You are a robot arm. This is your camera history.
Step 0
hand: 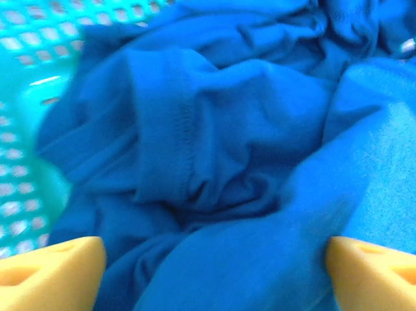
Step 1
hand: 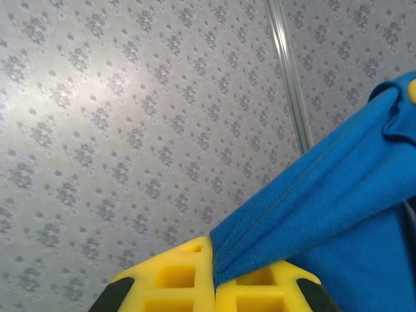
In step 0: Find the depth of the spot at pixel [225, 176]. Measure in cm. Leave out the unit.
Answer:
13.1
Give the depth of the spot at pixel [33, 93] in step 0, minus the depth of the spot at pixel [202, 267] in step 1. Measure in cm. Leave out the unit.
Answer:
10.1
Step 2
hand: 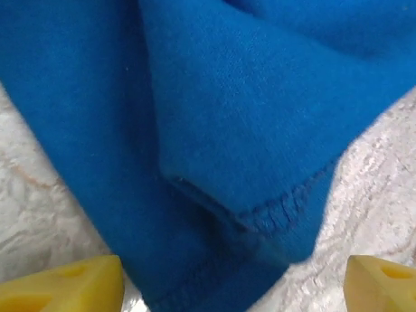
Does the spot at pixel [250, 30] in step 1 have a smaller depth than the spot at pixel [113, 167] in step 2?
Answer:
no
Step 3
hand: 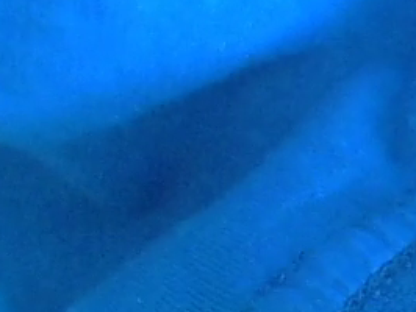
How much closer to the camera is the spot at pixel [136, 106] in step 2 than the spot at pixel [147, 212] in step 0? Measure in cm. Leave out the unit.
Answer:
4.1
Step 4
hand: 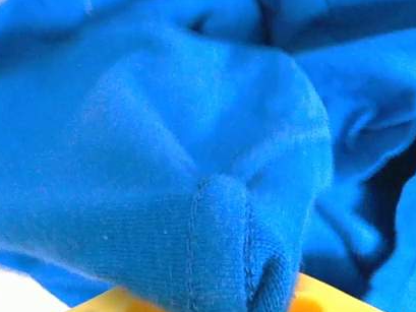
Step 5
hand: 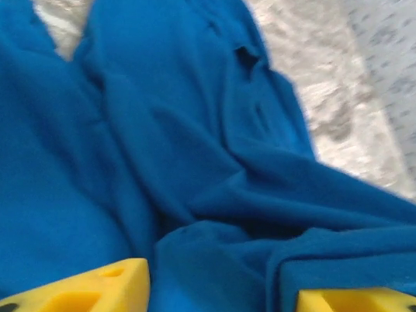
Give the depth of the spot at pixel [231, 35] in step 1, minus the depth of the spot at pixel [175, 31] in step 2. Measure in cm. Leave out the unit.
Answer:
66.5
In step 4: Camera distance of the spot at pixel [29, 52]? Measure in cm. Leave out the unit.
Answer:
18.7
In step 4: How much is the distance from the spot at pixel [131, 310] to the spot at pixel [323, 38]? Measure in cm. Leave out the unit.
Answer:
15.2
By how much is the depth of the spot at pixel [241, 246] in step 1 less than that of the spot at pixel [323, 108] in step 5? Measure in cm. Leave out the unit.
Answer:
41.7
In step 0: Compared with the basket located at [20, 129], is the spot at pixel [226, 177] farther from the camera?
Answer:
no
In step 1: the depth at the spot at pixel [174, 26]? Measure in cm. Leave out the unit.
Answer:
64.6
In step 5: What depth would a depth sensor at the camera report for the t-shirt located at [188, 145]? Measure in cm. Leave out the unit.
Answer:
26.9
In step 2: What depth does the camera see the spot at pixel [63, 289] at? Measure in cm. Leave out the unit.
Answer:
7.5
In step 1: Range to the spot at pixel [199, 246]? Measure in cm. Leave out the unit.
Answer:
8.2
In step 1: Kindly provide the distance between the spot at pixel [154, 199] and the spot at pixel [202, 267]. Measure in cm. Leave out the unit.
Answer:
57.5
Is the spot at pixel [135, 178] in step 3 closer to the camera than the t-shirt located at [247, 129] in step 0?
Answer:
yes
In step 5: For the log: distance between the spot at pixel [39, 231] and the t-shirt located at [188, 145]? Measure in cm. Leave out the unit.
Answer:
13.2
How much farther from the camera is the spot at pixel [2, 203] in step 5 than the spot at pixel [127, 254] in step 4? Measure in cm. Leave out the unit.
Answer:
11.2
